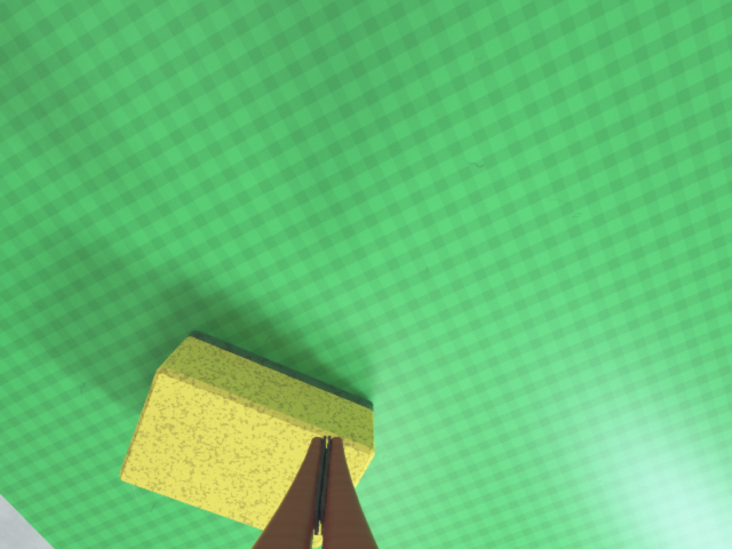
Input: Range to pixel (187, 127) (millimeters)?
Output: 174 mm
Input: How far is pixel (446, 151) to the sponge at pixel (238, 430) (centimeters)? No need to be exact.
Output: 15 cm
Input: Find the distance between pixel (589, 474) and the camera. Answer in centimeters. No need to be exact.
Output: 23 cm
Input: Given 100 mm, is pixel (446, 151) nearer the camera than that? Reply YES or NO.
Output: NO
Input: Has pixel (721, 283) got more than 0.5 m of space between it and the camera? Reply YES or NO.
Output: NO
